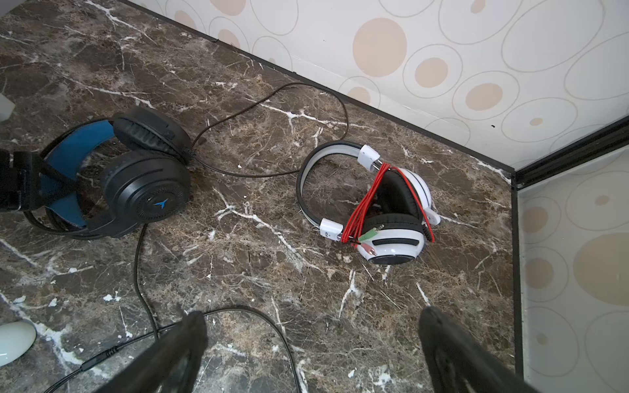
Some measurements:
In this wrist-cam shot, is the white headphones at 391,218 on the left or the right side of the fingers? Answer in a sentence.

With respect to the fingers, the white headphones at 391,218 is located on the right.

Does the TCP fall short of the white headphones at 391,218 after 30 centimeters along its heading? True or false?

false

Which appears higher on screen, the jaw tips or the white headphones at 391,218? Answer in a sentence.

In the picture, the white headphones at 391,218 appears higher than the jaw tips.

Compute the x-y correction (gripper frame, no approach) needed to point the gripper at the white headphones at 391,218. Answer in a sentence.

To center the white headphones at 391,218 on the tool axis, the gripper moves 11.0 centimeters to the right and 7.7 centimeters down.

